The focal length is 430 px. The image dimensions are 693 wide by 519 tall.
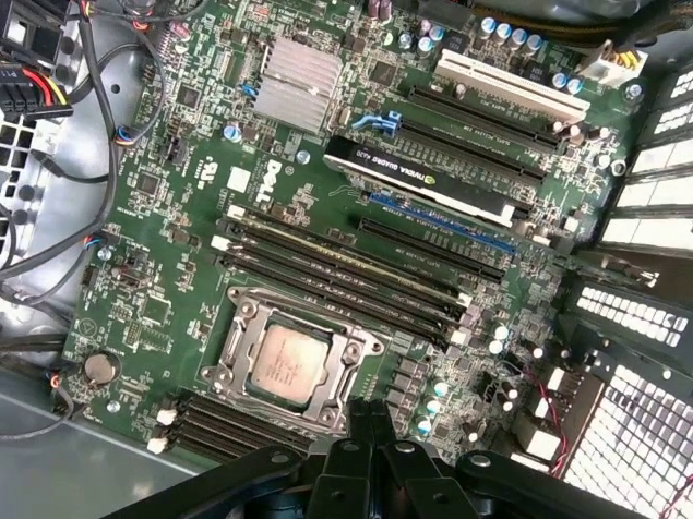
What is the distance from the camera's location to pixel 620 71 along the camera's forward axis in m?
0.232

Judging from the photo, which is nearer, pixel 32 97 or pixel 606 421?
pixel 32 97

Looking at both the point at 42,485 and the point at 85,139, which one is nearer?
the point at 42,485

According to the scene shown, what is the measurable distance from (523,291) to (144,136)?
255 mm

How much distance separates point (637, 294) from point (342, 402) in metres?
0.174

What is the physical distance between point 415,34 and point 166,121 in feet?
0.527

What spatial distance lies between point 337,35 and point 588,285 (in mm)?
207

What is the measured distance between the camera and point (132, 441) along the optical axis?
0.288 meters

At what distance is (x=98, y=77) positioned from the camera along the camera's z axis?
25.1 centimetres

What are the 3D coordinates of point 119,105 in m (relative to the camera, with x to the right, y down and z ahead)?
(-0.150, -0.102, 0.284)

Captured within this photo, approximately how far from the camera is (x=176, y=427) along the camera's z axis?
0.907 ft

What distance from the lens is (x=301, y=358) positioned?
0.269 m

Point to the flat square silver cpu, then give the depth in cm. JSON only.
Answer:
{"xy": [295, 361], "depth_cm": 26.9}

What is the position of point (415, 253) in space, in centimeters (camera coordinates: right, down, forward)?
(4.2, -0.4, 26.7)

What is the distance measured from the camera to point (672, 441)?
0.584ft

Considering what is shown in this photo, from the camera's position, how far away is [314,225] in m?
0.270

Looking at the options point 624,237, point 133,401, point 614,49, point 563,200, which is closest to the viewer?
point 614,49

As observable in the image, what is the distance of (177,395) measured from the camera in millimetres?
285
